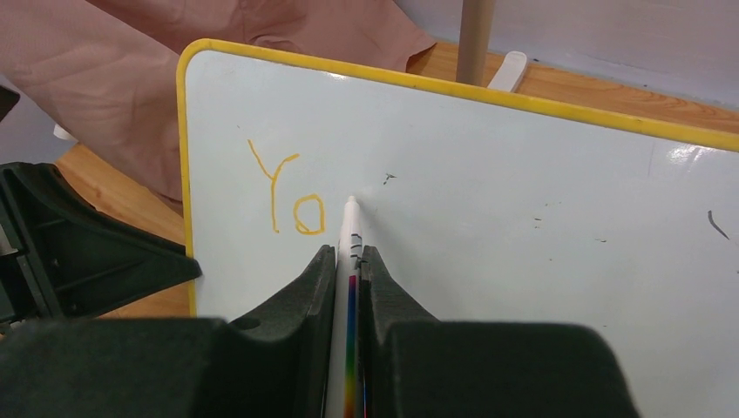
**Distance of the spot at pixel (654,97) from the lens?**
46.2 centimeters

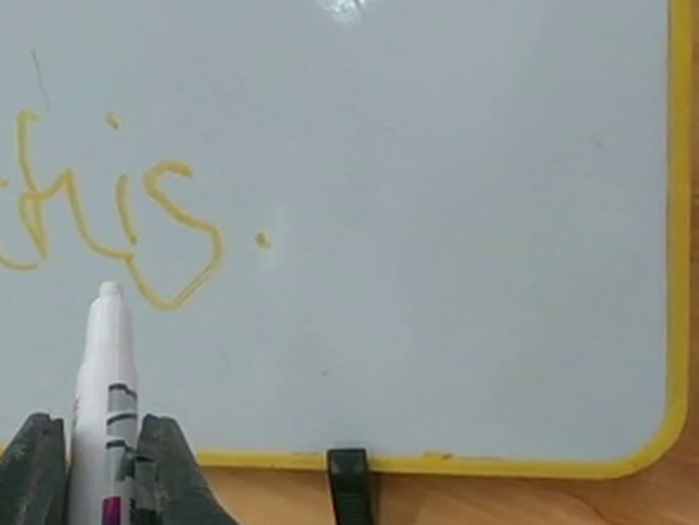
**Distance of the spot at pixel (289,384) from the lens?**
34.2 centimeters

